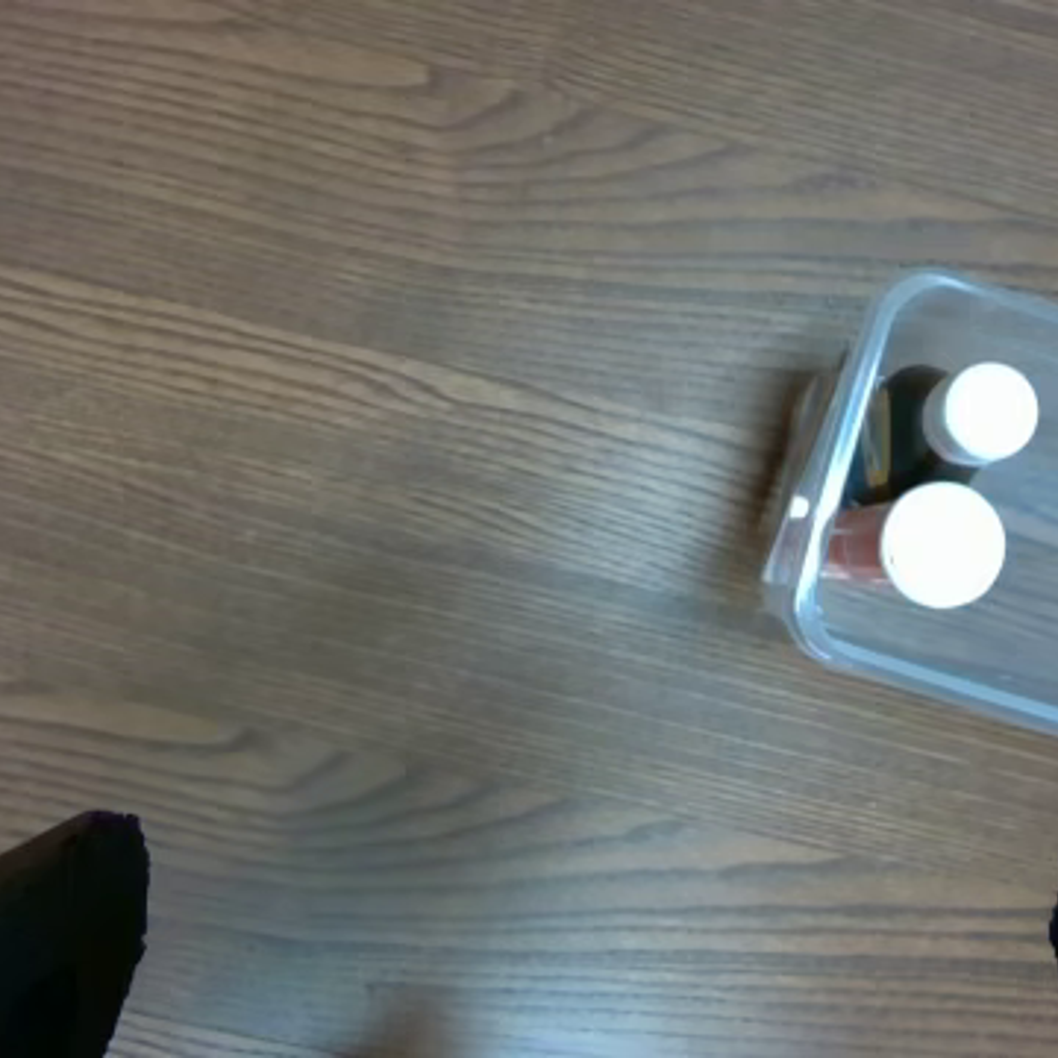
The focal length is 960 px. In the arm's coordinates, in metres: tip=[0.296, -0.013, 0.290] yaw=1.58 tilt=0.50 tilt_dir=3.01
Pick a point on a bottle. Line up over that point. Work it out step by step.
Bottle: pixel (950, 421)
Going straight down, the gripper lands at: (535, 642)
Offset right in the picture: about 0.122 m
Offset up in the picture: about 0.077 m
Picture right, in the arm's axes = (cos(yaw), sin(yaw)) = (cos(1.58), sin(1.58)) = (-0.009, 1.000)
Picture up, in the arm's axes = (-sin(yaw), cos(yaw)) = (-1.000, -0.009)
Move = offset right * picture right + offset up * picture up = 0.122 * (-0.009, 1.000) + 0.077 * (-1.000, -0.009) = (-0.078, 0.121) m
Goal = tip + move = (0.296, -0.013) + (-0.078, 0.121) = (0.218, 0.108) m
Distance to move = sqrt((-0.078)^2 + 0.121^2) = 0.144 m
Lined up before moving (within 0.02 m)? 0.144 >= 0.02, so no
